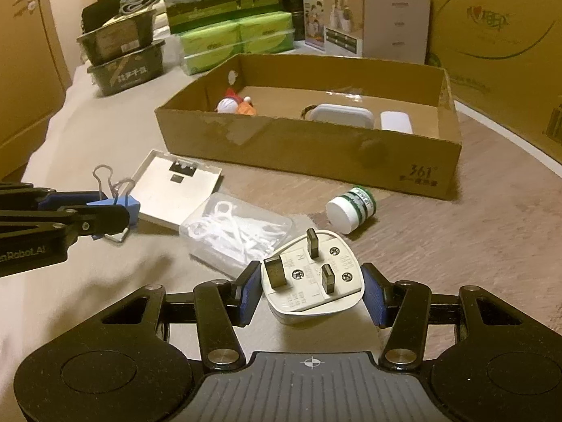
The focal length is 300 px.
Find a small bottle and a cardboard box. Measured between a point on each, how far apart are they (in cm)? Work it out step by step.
Small bottle: at (347, 211), depth ~ 23.5 cm
Cardboard box: at (372, 17), depth ~ 37.2 cm
Difference in the image plane ~ 27.2 cm
Depth difference = 37.2 - 23.5 = 13.7 cm
Distance = sqrt(difference in the image plane**2 + depth difference**2) = sqrt(27.2**2 + 13.7**2) = 30.5 cm
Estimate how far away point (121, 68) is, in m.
0.538
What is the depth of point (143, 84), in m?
0.583
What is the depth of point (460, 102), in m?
0.439
